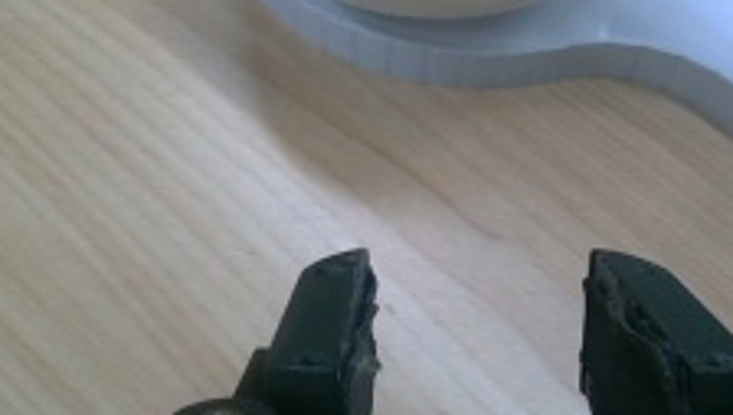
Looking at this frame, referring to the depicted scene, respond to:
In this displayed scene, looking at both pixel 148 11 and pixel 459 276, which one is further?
pixel 148 11

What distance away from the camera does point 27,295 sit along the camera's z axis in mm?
184

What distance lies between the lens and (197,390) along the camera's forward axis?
173 mm

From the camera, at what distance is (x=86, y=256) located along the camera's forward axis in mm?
188

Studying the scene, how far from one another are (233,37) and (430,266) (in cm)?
9.0

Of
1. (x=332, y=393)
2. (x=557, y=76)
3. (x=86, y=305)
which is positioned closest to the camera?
(x=332, y=393)

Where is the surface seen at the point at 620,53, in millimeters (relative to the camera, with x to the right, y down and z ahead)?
(71, -43, 199)

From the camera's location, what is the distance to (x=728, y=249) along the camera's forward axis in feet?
0.61

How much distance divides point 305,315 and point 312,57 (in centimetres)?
14.0

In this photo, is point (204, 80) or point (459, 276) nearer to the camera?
point (459, 276)

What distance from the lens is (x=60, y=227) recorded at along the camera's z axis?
19.2 centimetres

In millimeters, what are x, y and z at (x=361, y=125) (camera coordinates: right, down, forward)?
(-1, -22, 203)

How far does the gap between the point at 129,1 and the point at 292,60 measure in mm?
53

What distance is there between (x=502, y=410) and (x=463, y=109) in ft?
0.28

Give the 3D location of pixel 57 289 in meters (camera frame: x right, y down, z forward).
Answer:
(-0.078, 0.021, 0.185)

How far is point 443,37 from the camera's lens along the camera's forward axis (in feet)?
0.65

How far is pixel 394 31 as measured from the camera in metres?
0.20

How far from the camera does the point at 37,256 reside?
0.19 meters

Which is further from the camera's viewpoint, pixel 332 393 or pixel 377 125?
pixel 377 125

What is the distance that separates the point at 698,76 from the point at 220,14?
0.455 feet

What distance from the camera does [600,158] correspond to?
7.75 inches

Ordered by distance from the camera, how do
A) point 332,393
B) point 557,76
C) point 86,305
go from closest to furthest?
point 332,393
point 86,305
point 557,76

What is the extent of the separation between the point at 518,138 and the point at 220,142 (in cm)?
8.2
